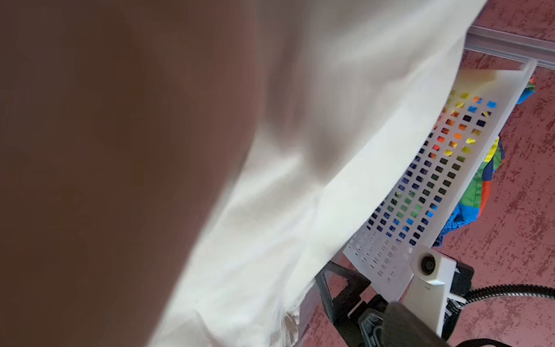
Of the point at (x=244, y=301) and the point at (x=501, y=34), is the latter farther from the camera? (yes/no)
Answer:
yes
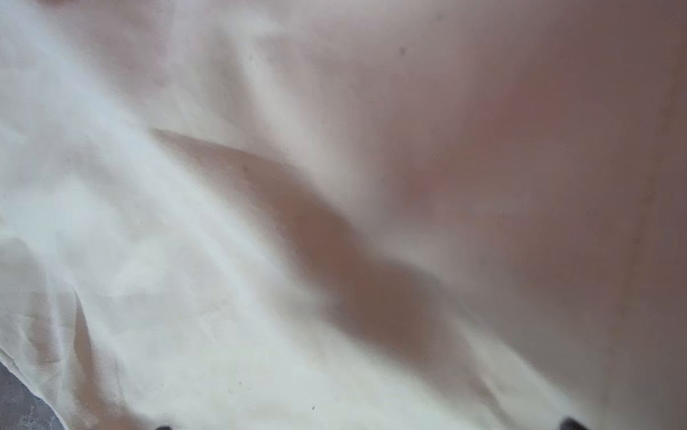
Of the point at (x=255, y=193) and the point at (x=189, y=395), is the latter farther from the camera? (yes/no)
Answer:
yes
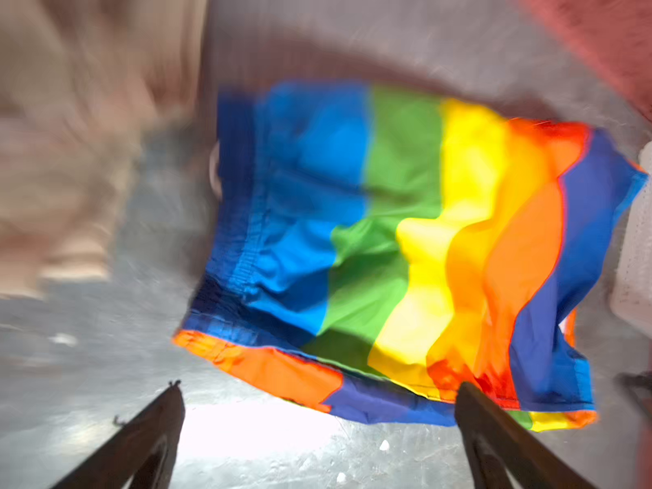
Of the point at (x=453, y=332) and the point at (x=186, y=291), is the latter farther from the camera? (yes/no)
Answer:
no
